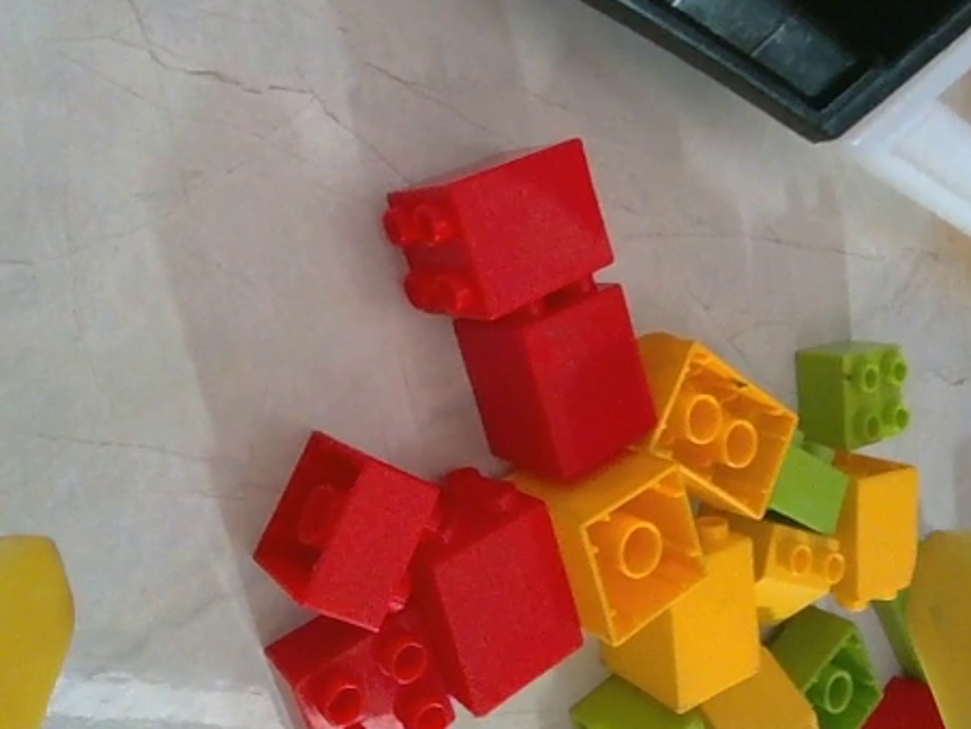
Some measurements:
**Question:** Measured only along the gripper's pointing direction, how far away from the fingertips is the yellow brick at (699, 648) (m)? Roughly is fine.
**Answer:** Roughly 0.08 m

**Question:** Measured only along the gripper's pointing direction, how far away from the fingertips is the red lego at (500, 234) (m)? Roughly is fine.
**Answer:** Roughly 0.10 m

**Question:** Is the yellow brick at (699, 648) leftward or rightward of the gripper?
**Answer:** Right

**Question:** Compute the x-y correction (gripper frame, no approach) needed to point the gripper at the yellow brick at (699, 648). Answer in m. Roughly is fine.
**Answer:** 0.06 m right, 0.12 m down

